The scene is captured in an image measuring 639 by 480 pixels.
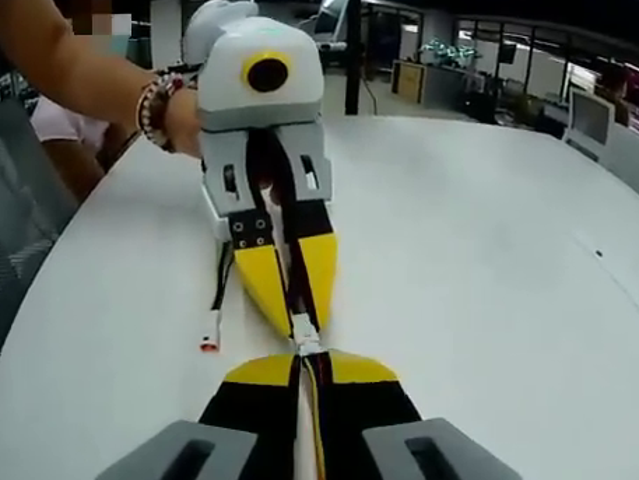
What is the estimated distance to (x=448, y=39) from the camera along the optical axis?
453.9 centimetres

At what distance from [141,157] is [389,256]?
0.387 meters

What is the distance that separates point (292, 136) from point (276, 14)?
594.2 cm

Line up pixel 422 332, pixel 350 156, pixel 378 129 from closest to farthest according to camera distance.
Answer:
pixel 422 332 < pixel 350 156 < pixel 378 129

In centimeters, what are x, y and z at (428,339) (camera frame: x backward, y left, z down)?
(-16.7, -6.7, 6.2)

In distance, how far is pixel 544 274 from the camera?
0.210m

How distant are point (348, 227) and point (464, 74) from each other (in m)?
5.022

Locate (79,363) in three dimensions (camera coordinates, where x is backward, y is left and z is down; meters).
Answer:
(-0.127, 0.149, 0.081)

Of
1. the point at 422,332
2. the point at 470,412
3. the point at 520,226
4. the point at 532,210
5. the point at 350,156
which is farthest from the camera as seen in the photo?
the point at 350,156

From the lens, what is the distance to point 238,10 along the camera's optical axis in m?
0.139

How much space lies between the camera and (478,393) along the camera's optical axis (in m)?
0.134

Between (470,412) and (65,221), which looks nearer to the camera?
(470,412)

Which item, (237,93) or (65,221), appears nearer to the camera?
(237,93)

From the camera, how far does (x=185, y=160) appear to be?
0.368m

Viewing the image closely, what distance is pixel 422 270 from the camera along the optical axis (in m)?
0.216

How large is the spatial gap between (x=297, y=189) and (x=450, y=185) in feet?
0.821

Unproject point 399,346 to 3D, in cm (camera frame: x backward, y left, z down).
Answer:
(-16.3, -4.8, 6.3)

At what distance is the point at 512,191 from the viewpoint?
34.1 cm

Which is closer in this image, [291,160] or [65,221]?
[291,160]

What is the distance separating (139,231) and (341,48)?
0.479m

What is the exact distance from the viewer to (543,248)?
24.1 centimetres

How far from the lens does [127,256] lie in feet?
0.688

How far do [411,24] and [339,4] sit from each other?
5.693 metres
